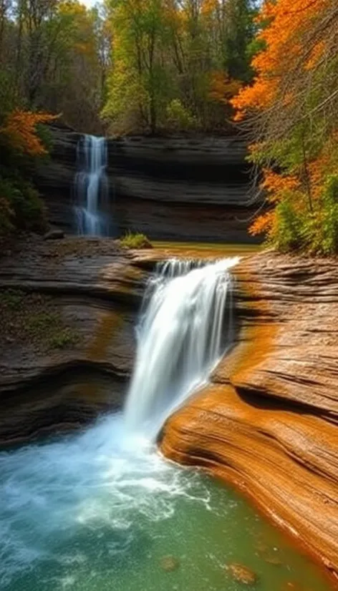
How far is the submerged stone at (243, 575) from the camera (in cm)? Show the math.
Endpoints: (227, 565), (255, 581)
Actual size ≈ 34.4 cm
Apparent size = √((255 − 227)² + (581 − 565)²) = 32 px
Focal length ≈ 510 px
Distance = focal length × actual size ÷ apparent size = 510 × 34.4 ÷ 32 = 548.2 cm
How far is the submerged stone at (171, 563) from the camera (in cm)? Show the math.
Endpoints: (160, 563), (179, 563)
Actual size ≈ 21.4 cm
Apparent size = 179 − 160 = 19 px
Distance = focal length × actual size ÷ apparent size = 510 × 21.4 ÷ 19 = 574.4 cm
